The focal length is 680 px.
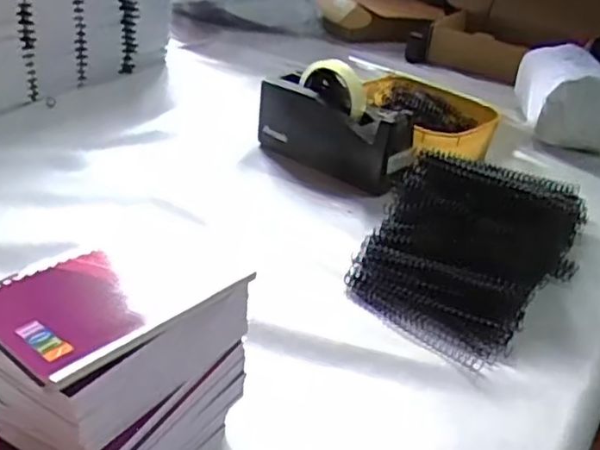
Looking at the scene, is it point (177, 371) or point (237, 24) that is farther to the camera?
point (237, 24)

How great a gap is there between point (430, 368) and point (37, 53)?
721 mm

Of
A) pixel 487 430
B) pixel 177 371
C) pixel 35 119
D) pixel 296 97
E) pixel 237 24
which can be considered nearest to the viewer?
pixel 177 371

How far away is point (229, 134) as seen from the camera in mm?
1041

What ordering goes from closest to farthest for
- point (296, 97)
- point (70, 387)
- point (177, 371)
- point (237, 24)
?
point (70, 387), point (177, 371), point (296, 97), point (237, 24)

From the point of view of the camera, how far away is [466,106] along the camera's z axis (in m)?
0.945

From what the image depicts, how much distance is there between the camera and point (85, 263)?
0.380 metres

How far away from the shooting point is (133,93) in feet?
3.534

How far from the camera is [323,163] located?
2.797 ft

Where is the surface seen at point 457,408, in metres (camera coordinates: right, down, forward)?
(0.119, 0.138, 0.509)

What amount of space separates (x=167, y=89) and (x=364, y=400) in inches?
28.68

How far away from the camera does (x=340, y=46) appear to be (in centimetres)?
150.2

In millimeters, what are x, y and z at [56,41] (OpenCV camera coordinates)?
(-351, -264, 986)

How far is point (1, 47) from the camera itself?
90.5cm

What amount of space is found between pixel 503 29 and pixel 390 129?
3.016 ft

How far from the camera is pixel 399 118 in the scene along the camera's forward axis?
2.665 ft

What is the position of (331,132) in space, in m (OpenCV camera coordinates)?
(0.039, -0.115, 0.844)

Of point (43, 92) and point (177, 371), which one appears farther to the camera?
point (43, 92)

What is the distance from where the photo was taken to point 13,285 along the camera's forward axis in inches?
14.01

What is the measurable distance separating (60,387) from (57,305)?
0.050 m

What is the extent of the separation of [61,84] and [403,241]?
61.4 cm

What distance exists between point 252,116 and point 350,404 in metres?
0.638

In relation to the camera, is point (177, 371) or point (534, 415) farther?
point (534, 415)
